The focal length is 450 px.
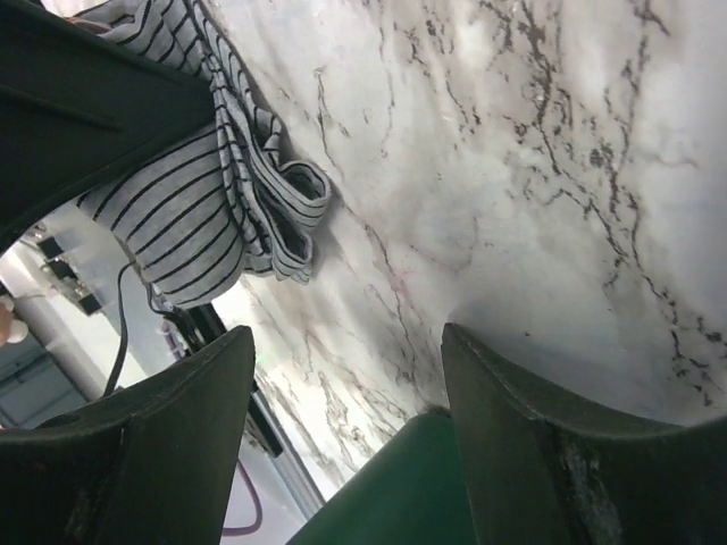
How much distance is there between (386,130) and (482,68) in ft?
0.109

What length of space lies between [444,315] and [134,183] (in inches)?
4.40

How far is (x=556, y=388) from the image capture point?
0.089 meters

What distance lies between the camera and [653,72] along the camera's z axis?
0.074 m

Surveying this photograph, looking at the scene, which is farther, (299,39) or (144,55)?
(144,55)

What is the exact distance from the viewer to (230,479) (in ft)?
0.392

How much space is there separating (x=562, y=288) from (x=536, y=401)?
4.0cm

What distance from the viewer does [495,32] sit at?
88 millimetres

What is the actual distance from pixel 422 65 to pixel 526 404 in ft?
0.253

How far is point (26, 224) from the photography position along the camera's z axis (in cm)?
12.0

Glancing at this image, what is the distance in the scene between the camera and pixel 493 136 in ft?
0.330

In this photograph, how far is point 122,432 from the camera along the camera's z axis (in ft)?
0.225

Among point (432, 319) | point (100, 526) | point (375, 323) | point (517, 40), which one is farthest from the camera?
point (375, 323)

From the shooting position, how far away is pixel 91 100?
0.133m

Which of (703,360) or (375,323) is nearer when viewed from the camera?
(703,360)

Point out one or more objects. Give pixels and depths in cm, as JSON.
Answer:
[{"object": "underwear", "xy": [193, 216], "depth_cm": 15.2}]

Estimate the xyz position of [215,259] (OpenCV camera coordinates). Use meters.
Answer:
(-0.054, -0.005, 0.158)

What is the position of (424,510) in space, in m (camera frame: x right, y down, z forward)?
(0.020, 0.082, 0.153)
